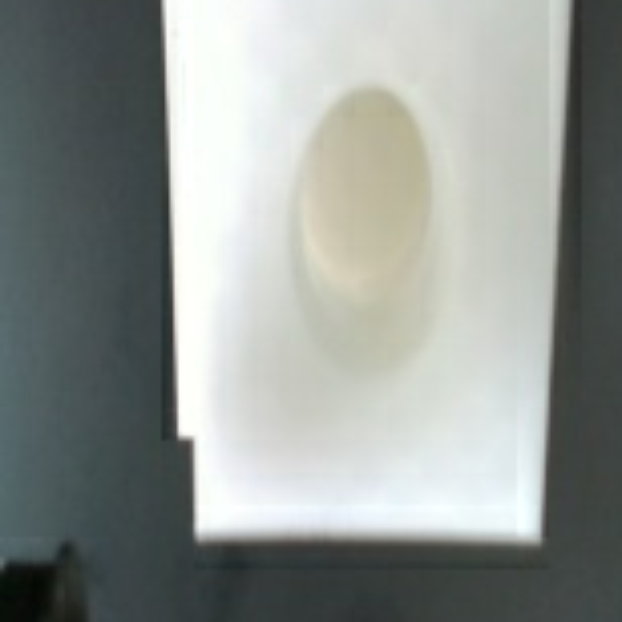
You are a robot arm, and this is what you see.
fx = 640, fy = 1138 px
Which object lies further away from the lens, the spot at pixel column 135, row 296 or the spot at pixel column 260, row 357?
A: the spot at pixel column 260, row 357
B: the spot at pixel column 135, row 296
B

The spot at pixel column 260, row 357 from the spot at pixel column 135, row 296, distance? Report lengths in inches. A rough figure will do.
3 in

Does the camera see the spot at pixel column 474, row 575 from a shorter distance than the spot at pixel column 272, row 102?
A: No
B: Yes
A

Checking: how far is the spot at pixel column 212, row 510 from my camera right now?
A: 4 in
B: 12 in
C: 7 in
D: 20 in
A

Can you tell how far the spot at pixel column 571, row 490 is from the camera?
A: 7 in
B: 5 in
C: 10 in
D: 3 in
A

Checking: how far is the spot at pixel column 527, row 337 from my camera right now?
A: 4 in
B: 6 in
A

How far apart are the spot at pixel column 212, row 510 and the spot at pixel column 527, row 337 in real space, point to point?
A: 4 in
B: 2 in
B

